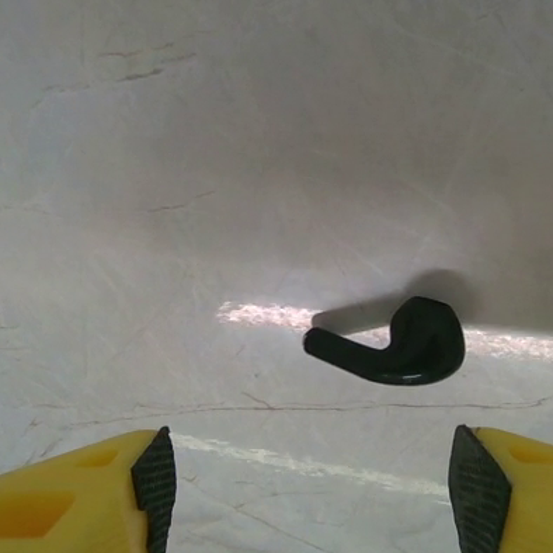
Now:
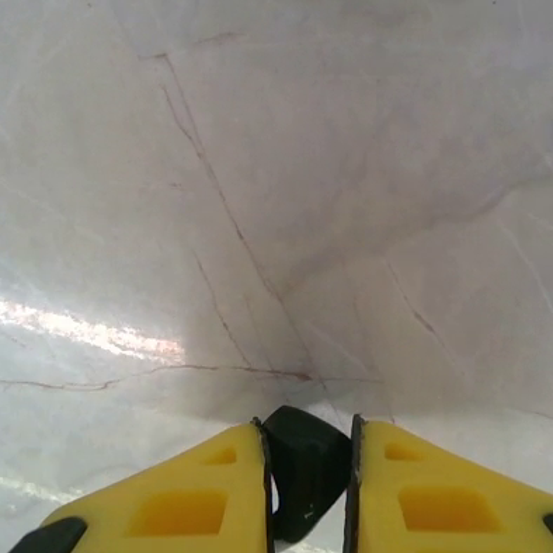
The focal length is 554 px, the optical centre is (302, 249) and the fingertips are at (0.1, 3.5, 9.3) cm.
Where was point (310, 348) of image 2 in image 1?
out of view
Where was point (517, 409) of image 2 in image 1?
out of view
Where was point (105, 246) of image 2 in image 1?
[537, 286]
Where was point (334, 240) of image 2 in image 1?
out of view
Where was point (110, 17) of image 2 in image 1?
[540, 95]
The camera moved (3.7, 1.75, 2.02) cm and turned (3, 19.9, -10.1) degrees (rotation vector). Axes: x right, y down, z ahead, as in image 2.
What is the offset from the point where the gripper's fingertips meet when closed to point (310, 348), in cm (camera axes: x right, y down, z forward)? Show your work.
Match in image 1: out of view, so can't triangulate
Estimated depth: about 9.7 cm
Right of the camera = (x - centre x) * depth / focal length = (310 - 302) * 9.7 / 554 = 0.1 cm
Down from the camera = (y - centre y) * depth / focal length = (348 - 249) * 9.7 / 554 = 1.7 cm
From the fingertips = (right, down, depth) - fingertips = (0.1, 1.7, 9.7) - (0.1, 3.5, 9.3) = (0.0, -1.8, 0.4) cm
Between the fingers? maybe
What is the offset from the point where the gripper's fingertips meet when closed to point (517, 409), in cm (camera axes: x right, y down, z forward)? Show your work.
Match in image 1: out of view, so can't triangulate
Estimated depth: about 10.1 cm
Right of the camera = (x - centre x) * depth / focal length = (517 - 302) * 10.1 / 554 = 3.9 cm
Down from the camera = (y - centre y) * depth / focal length = (409 - 249) * 10.1 / 554 = 2.9 cm
From the fingertips = (right, down, depth) - fingertips = (3.9, 2.9, 10.1) - (0.1, 3.5, 9.3) = (3.8, -0.6, 0.8) cm
Between the fingers? maybe
